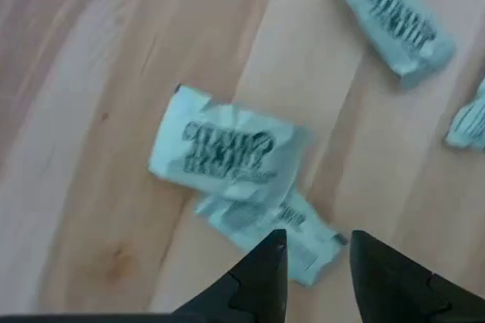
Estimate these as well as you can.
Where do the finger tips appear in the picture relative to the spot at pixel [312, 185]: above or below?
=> The finger tips appear below the spot at pixel [312, 185] in the picture.
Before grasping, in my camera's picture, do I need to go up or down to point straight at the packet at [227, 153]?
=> Up from the camera's view.
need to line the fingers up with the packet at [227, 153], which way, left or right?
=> Left, judging by the image.
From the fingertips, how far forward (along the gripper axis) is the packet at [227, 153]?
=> 0.025 m along the approach axis.
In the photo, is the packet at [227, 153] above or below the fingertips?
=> In the photo, the packet at [227, 153] is above the fingertips.
